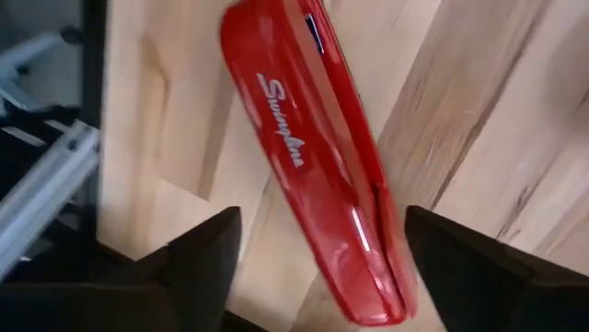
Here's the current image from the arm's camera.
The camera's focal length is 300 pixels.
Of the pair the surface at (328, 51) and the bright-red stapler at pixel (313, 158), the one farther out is the surface at (328, 51).
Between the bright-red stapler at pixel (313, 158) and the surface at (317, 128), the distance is 11 millimeters.
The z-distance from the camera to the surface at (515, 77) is 140 millimeters.
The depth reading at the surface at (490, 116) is 148 millimeters.
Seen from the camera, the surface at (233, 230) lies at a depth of 95 millimeters.
